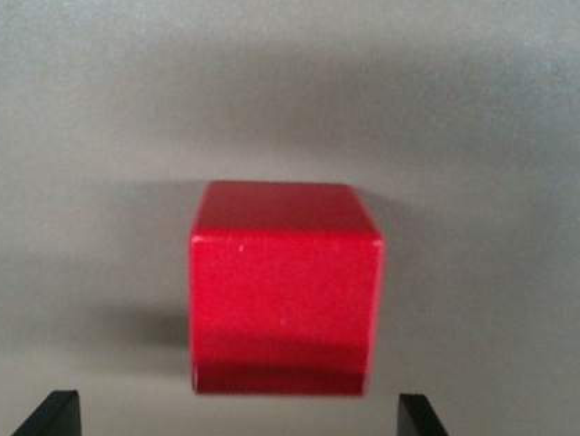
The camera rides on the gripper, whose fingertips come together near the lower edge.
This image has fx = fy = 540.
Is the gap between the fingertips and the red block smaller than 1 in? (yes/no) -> no
